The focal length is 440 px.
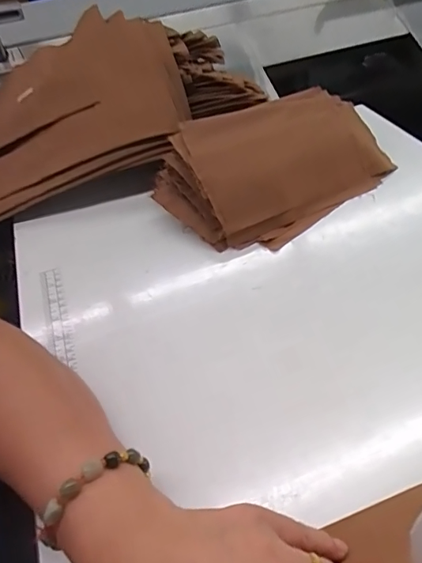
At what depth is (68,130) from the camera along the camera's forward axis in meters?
0.55

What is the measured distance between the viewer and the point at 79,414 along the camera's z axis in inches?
11.59

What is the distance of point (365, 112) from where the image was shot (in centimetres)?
64.9

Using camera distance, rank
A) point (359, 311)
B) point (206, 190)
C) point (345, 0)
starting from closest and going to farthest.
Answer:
point (206, 190)
point (359, 311)
point (345, 0)

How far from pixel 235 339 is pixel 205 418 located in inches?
4.26

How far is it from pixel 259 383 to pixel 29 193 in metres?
0.36

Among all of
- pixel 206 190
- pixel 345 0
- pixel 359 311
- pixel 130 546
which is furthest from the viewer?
pixel 345 0

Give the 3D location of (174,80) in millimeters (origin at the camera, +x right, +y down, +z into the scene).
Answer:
(-47, -259, 572)

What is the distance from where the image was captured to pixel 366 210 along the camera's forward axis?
516 millimetres

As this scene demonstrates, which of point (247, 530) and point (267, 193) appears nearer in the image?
point (247, 530)

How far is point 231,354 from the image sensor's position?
52.9 centimetres

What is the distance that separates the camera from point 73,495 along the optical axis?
25.0 centimetres

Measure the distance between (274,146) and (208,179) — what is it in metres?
0.09

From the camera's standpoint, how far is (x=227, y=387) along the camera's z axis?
539mm

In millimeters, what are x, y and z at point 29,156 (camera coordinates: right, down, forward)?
(-226, -155, 553)

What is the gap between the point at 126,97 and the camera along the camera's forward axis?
55.9 cm

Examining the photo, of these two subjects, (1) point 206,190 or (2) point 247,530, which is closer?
(2) point 247,530

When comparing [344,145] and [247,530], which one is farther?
[344,145]

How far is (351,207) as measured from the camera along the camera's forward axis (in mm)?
515

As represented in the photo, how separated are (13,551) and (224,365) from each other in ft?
1.58

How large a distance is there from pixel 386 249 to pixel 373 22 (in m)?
0.68

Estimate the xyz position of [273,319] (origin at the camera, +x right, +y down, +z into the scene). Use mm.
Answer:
(72, 43, 511)

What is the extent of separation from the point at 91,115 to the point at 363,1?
72.8 cm
